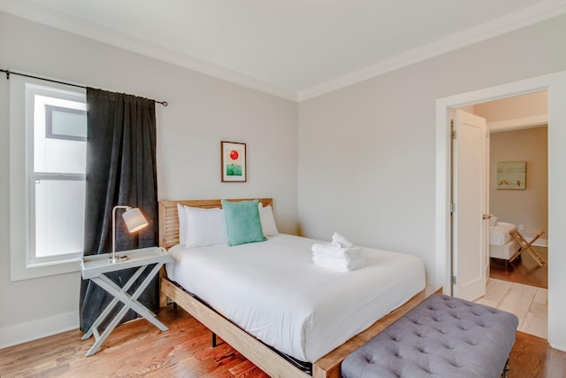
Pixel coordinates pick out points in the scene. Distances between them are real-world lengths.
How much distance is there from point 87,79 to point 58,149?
0.68 metres

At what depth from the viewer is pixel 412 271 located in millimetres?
2174

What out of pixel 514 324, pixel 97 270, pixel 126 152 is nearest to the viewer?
pixel 514 324

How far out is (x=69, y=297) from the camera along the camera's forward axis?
2.44m

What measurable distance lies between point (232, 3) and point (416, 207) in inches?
102

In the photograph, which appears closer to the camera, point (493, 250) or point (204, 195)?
point (204, 195)

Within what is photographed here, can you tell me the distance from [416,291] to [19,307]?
3213mm

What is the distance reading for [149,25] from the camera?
8.09ft

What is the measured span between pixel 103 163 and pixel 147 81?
3.15 ft

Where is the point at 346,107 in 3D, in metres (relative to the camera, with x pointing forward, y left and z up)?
(3.62, -0.83, 1.07)

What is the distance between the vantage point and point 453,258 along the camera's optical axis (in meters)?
2.83

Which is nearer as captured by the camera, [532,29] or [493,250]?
[532,29]

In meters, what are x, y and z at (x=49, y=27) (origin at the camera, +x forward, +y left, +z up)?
(2.30, 1.96, 1.36)

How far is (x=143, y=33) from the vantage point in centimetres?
260

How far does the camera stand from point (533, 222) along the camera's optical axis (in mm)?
5801

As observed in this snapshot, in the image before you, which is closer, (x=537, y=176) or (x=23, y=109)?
(x=23, y=109)

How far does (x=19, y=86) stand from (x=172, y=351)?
242cm

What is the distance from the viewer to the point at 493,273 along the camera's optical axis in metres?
4.00

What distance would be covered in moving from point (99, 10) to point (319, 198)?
10.2 ft

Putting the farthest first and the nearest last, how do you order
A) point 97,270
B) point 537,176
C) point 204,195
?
1. point 537,176
2. point 204,195
3. point 97,270

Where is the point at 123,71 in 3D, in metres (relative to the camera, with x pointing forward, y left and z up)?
(2.68, 1.56, 1.15)

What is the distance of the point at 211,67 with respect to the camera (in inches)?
128

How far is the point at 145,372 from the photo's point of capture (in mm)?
1887
